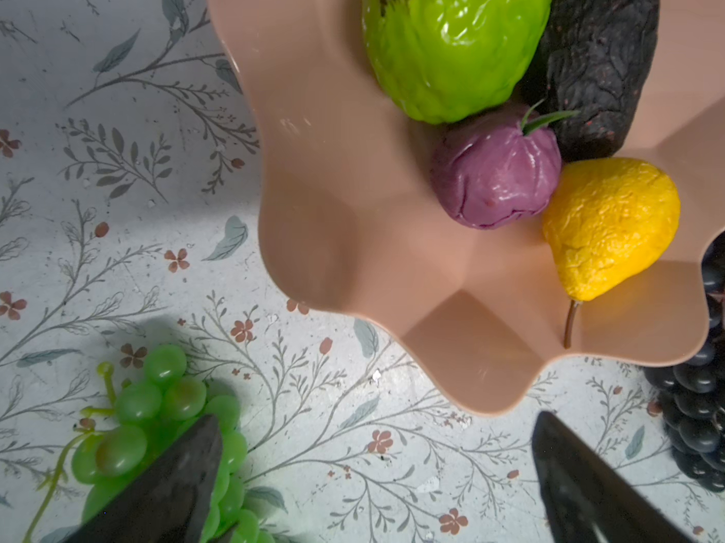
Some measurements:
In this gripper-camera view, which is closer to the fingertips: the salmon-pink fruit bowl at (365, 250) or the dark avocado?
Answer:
the salmon-pink fruit bowl
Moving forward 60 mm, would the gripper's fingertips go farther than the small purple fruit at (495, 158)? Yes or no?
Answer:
no
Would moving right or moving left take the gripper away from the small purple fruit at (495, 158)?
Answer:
left
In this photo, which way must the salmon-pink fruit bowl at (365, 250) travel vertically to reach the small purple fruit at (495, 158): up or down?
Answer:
up
